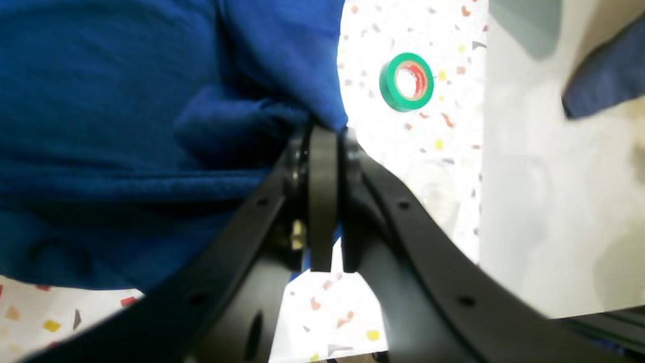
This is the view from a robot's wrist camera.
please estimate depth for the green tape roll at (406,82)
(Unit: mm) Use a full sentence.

The depth of the green tape roll at (406,82) is 324 millimeters.

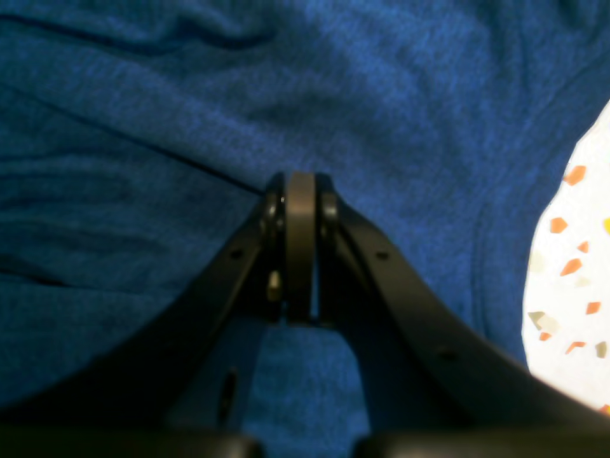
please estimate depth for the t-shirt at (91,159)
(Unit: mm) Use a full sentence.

The depth of the t-shirt at (91,159) is 145 millimeters.

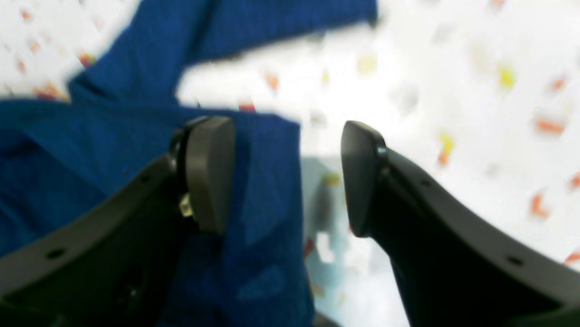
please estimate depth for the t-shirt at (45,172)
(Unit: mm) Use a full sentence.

The depth of the t-shirt at (45,172) is 172 millimeters.

